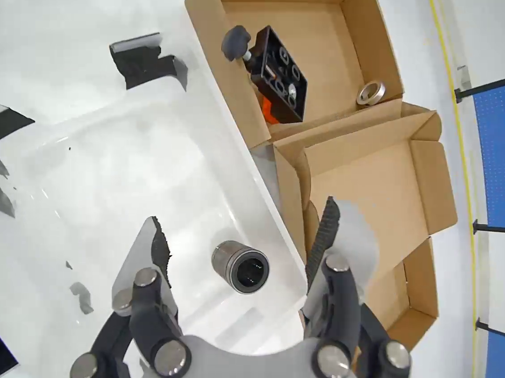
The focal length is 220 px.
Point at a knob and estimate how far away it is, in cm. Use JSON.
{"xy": [278, 81], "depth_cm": 25.1}
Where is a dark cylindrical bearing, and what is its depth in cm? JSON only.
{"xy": [240, 266], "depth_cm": 24.0}
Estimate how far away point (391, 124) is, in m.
0.295
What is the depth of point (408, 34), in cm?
148.5
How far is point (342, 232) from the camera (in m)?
0.086
